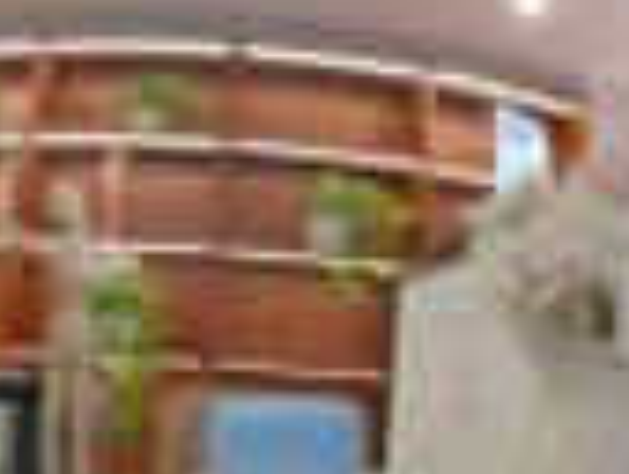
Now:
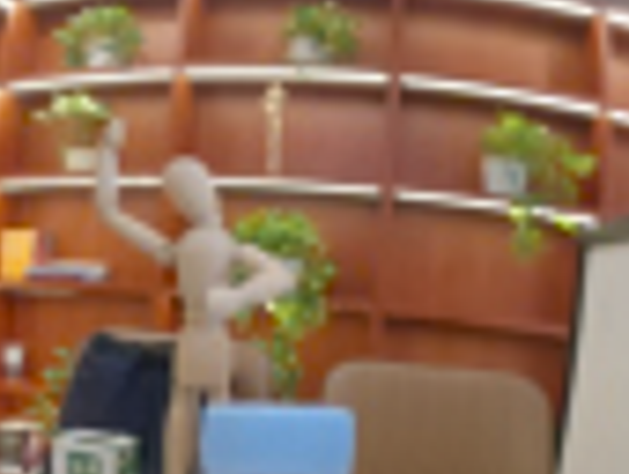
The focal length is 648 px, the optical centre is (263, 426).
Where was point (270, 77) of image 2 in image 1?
[111, 144]
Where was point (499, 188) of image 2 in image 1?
[322, 243]
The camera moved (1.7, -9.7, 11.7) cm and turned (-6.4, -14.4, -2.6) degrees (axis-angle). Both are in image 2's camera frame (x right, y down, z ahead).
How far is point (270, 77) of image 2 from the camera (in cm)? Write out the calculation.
Same point in image 1: (111, 144)
Lens distortion: too large to triangulate
Estimated depth ≈ 212.0 cm
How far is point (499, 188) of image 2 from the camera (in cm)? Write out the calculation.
Same point in image 1: (322, 243)
Lens distortion: too large to triangulate
Estimated depth ≈ 199.4 cm
